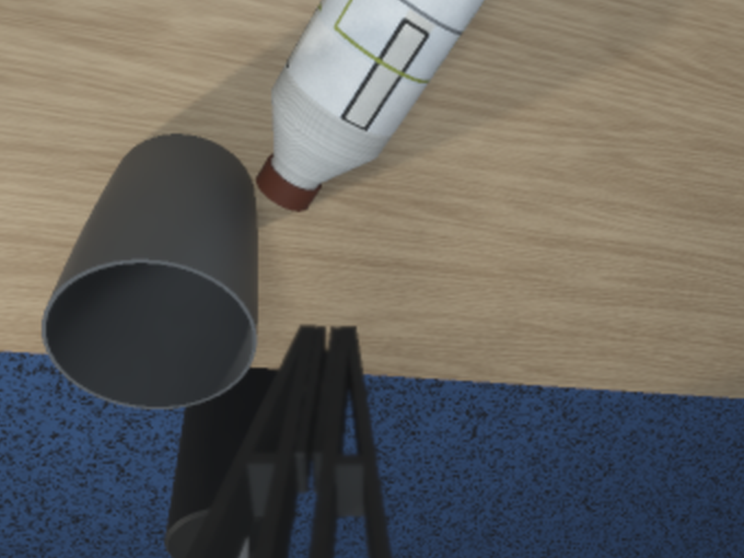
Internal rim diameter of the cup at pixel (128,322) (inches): 3.1
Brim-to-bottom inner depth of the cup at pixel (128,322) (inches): 4.4
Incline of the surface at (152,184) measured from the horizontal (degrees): 88
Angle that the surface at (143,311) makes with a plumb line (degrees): 2
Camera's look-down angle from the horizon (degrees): 52
